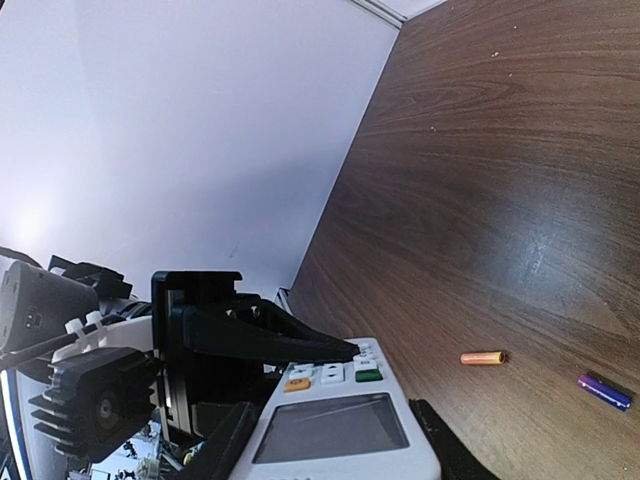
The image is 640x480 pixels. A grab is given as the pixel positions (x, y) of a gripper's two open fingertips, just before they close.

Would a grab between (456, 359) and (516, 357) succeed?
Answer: Yes

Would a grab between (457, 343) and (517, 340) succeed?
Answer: No

